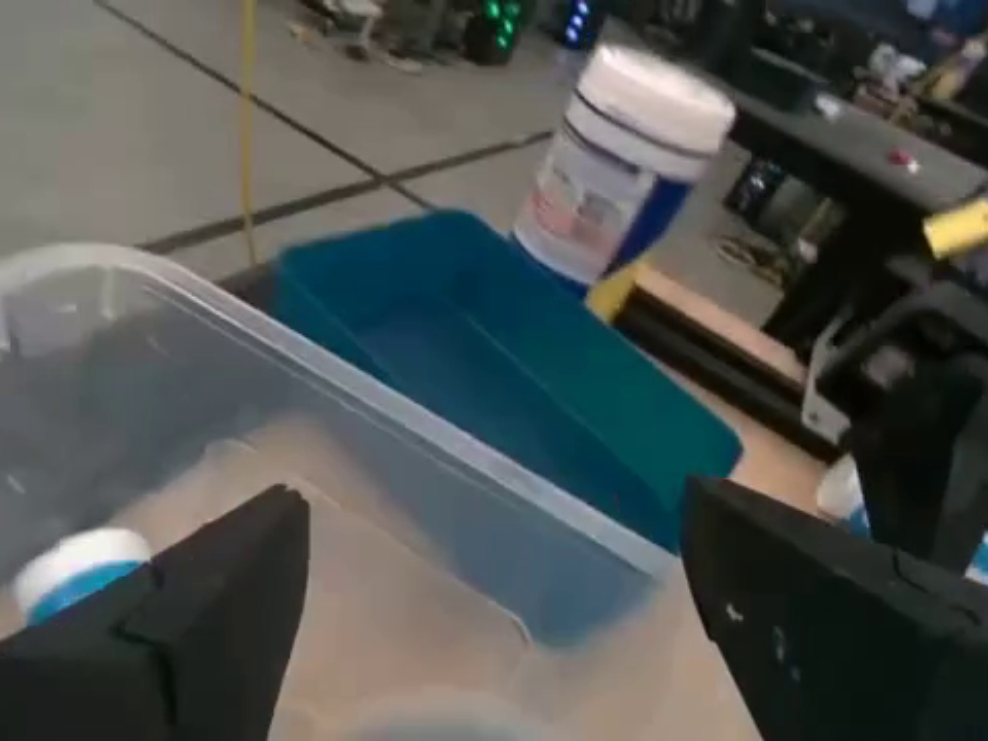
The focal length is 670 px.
Prompt: the blue bin located at column 418, row 297 less than 18 centimetres from the end effector fingertips
(1) No
(2) Yes
Response: (1)

